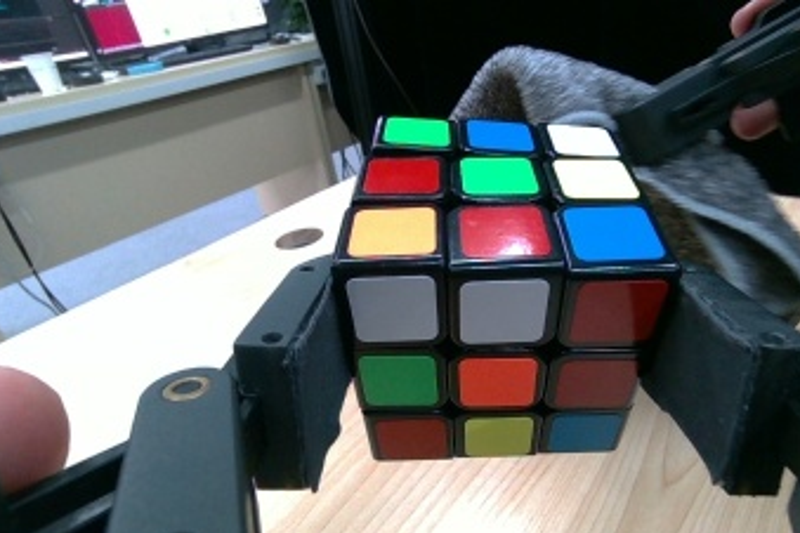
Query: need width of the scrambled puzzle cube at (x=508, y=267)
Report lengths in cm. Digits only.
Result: 5.7
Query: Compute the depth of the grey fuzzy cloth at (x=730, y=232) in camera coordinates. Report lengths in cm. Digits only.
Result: 19.6
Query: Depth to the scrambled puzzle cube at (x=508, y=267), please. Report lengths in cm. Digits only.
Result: 8.4
